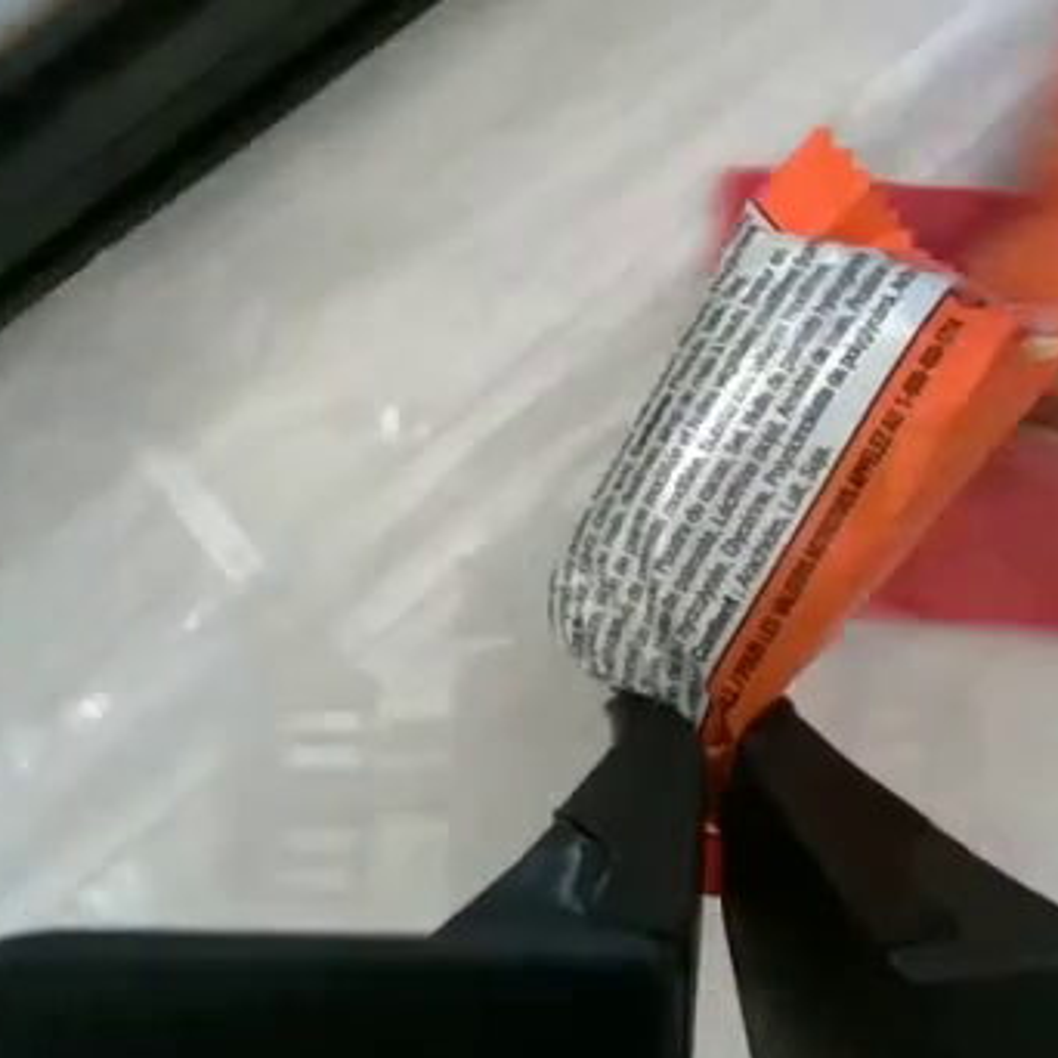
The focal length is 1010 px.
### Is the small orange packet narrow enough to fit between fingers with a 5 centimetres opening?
yes

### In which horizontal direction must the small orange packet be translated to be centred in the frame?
left

